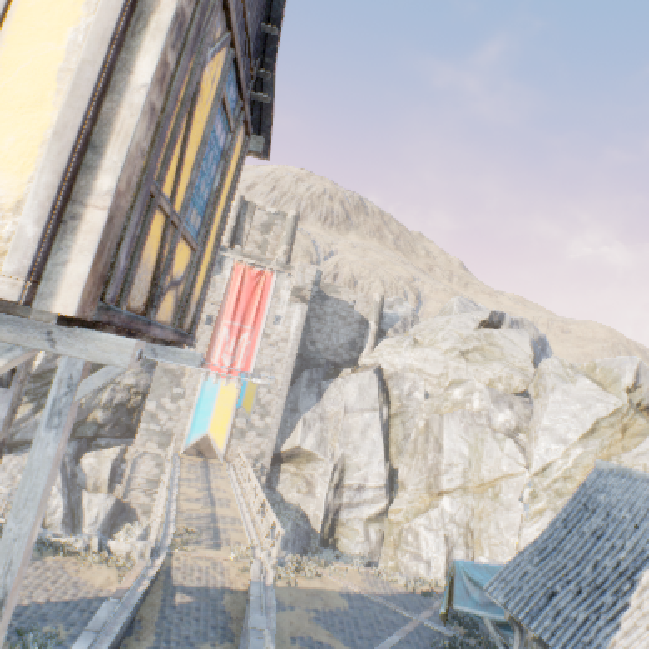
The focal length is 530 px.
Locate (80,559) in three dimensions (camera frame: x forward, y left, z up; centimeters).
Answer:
(1765, 736, -706)

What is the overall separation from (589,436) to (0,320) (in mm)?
34183

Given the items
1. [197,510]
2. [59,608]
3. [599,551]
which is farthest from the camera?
[197,510]

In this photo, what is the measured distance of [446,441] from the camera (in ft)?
116

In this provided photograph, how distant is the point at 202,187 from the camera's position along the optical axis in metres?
5.44

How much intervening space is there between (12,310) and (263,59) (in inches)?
207

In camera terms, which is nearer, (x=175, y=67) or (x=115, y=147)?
(x=115, y=147)

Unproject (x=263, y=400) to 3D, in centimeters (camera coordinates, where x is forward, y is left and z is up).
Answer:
(3870, 414, -512)

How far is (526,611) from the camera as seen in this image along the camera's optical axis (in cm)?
1021

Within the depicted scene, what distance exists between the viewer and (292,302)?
39.4 meters

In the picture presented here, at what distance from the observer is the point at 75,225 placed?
329cm

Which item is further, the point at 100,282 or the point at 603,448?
the point at 603,448

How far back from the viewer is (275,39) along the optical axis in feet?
22.5

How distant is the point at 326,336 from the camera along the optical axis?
4304cm

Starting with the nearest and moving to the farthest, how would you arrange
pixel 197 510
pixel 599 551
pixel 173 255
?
pixel 173 255, pixel 599 551, pixel 197 510

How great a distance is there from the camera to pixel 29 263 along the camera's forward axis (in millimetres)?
3127

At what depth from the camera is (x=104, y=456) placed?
37273 millimetres

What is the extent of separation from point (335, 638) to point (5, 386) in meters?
13.3

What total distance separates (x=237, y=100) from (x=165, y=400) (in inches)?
1318

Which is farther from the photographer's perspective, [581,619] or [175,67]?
[581,619]

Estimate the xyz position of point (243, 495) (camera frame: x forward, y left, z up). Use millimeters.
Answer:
(29717, 4158, -8869)

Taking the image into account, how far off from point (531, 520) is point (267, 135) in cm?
2860

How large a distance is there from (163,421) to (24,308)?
117ft
